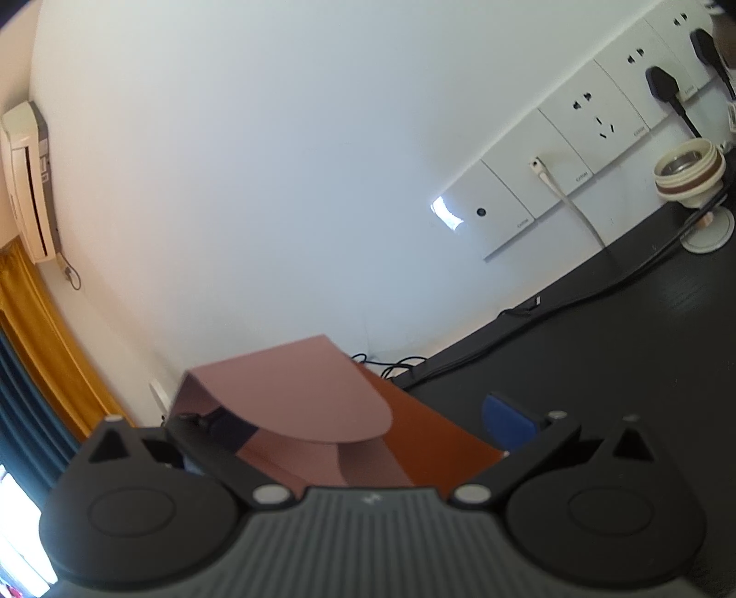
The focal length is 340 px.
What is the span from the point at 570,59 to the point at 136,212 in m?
0.87

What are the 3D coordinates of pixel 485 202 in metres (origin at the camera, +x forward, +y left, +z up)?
(0.338, -0.124, 0.120)

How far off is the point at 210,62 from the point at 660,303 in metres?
0.60

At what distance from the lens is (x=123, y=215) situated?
0.69 metres

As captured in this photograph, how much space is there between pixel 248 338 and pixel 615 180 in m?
0.72

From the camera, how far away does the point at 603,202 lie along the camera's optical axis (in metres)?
0.27

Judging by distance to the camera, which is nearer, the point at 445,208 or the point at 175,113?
the point at 445,208

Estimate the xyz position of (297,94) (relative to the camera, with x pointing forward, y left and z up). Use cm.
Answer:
(35.0, 8.9, 27.1)

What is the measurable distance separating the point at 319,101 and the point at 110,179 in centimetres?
67.5

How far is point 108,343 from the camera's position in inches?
49.57

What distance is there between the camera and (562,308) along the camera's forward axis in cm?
29.5

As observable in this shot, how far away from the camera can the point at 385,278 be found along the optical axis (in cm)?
46.6

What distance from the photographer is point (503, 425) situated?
106mm

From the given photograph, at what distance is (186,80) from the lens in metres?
0.39

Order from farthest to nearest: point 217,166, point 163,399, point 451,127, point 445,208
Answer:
point 163,399 → point 217,166 → point 445,208 → point 451,127

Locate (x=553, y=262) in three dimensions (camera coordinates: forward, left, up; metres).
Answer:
(0.342, -0.206, 0.058)

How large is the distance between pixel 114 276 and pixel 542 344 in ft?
4.07

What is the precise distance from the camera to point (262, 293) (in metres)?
0.60

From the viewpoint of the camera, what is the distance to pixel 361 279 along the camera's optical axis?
486mm

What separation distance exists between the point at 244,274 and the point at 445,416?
443mm

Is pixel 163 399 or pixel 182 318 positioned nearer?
pixel 182 318

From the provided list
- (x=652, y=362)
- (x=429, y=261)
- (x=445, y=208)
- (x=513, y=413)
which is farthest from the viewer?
(x=429, y=261)

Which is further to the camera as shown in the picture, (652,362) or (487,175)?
(487,175)
